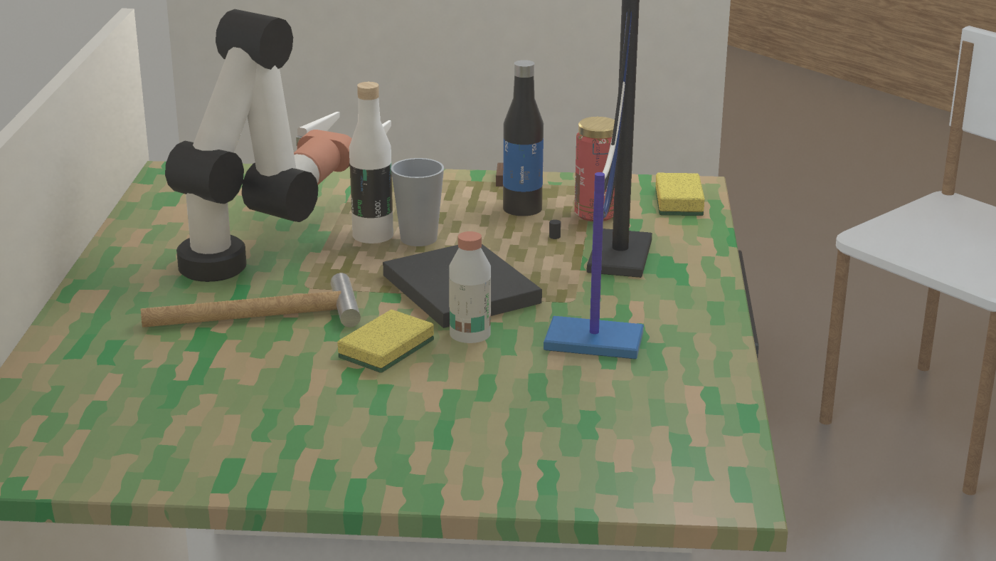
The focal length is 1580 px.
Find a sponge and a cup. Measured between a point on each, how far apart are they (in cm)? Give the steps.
Sponge: at (679, 194), depth ≈ 239.1 cm
Cup: at (417, 199), depth ≈ 224.5 cm
Difference in the image plane ≈ 39.0 cm
Depth difference = 239.1 − 224.5 = 14.6 cm
Total distance = √(difference in the image plane² + depth difference²) = √(39.0² + 14.6²) = 41.6 cm
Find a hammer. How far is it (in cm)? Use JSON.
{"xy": [261, 307], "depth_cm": 206.7}
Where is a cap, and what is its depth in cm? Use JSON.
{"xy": [555, 229], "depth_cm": 230.4}
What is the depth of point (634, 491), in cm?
171.5
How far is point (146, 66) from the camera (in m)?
5.888
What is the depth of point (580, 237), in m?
2.317
